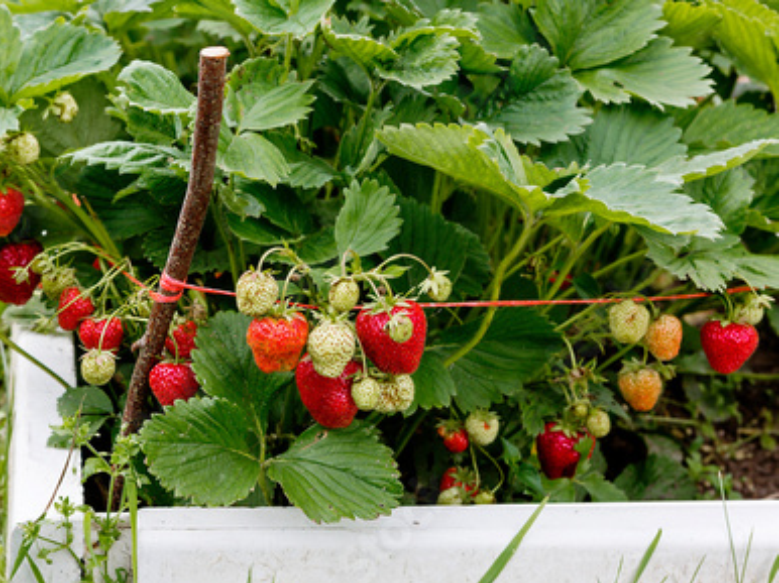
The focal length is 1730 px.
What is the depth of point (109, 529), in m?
0.907
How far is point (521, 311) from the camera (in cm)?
97.8
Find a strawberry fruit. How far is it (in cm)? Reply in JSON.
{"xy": [384, 341], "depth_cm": 85.5}
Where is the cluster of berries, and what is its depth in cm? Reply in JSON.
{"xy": [336, 347], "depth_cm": 83.1}
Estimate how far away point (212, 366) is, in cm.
93.6
